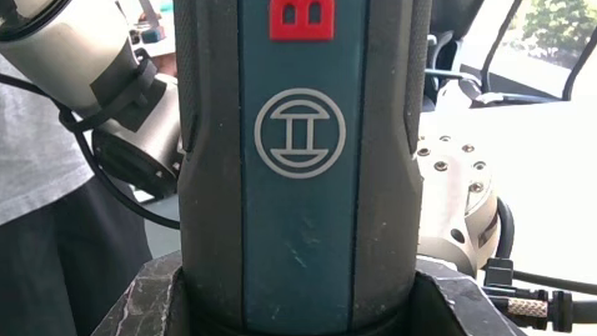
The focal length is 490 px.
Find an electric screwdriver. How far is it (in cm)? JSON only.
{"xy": [302, 9], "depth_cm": 5.9}
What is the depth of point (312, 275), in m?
0.068
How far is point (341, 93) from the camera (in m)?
0.062
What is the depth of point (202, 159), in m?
0.067
